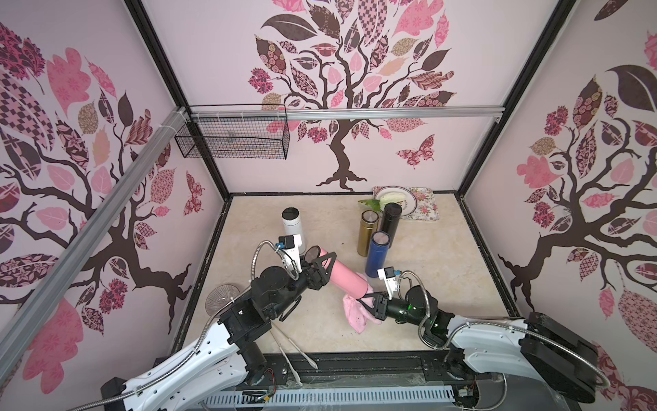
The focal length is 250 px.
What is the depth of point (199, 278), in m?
1.000
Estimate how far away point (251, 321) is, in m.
0.500
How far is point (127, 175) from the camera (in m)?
0.659
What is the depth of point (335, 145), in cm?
108.6
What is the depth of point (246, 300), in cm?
54.2
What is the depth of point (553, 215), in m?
0.765
